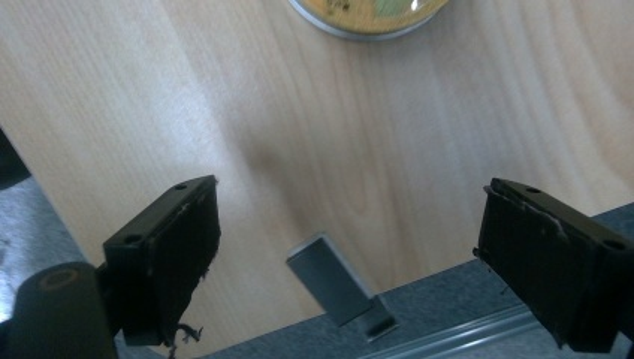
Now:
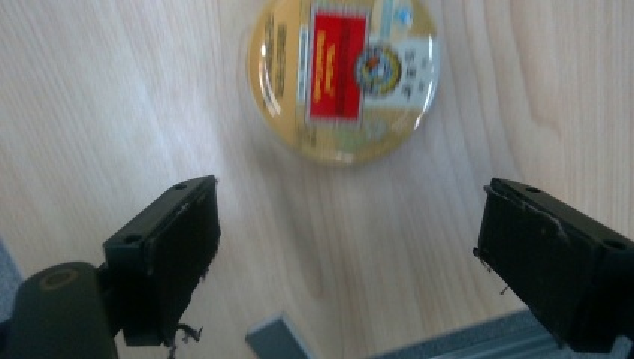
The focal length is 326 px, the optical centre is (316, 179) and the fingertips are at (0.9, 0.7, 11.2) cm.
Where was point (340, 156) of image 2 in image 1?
[376, 22]
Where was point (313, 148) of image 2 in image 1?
[346, 14]
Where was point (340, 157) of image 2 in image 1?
[376, 25]
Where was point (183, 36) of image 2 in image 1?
out of view
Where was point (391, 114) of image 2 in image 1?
out of view
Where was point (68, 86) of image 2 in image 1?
out of view
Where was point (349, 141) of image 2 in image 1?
[386, 6]
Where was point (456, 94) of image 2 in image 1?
out of view
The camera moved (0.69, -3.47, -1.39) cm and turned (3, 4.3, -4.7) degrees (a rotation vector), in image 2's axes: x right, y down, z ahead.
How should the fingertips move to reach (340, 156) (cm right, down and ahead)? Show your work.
In image 1: (376, 22)
Lens distortion: small
Corrected for the turn = (376, 22) rotated by (-3, -4.3, 4.7) degrees = (361, 48)
Disparity in y = 48 − 156 = -108 px
Pixels from centre = 48 − 179 = -131 px
Depth = (focal length × move down − pixels from centre × move ahead) / disparity = (326 × (-3.47) − (-131) × (-1.39)) / (-108) = (-1131.22 − 182.09) / (-108) = -1313.31 / (-108) = 12.2 cm
Right of the camera = (x − centre x) × depth / focal length = (340 − 316) × 12.2 / 326 = 0.9 cm
Down from the camera = (y − centre y) × depth / focal length = (156 − 179) × 12.2 / 326 = -0.9 cm
From the fingertips = (right, down, depth) − fingertips = (0.9, -0.9, 12.2) − (0.9, 0.7, 11.2) = (0.0, -1.6, 1.0) cm
Between the fingers? maybe
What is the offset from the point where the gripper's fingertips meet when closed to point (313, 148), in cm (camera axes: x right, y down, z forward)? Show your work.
In image 1: (346, 14)
Lens distortion: small
Corrected for the turn = (346, 14) rotated by (-3, -4.3, 4.7) degrees = (333, 38)
Disparity in y = 38 − 148 = -110 px
Pixels from centre = 38 − 179 = -141 px
Depth = (focal length × move down − pixels from centre × move ahead) / disparity = (326 × (-3.47) − (-141) × (-1.39)) / (-110) = (-1131.22 − 195.99) / (-110) = -1327.21 / (-110) = 12.1 cm
Right of the camera = (x − centre x) × depth / focal length = (313 − 316) × 12.1 / 326 = -0.1 cm
Down from the camera = (y − centre y) × depth / focal length = (148 − 179) × 12.1 / 326 = -1.2 cm
From the fingertips = (right, down, depth) − fingertips = (-0.1, -1.2, 12.1) − (0.9, 0.7, 11.2) = (-1.0, -1.9, 0.9) cm
Between the fingers? maybe
